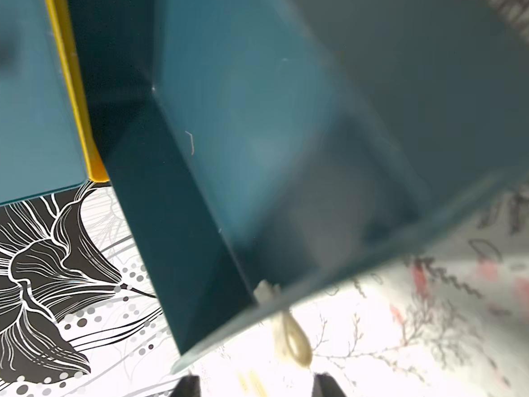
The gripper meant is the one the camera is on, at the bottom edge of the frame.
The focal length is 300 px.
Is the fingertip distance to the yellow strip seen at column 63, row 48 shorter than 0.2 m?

Yes

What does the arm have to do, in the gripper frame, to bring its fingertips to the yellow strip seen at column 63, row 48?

Left: 0.082 m, then up: 0.091 m, then forward: 0.081 m

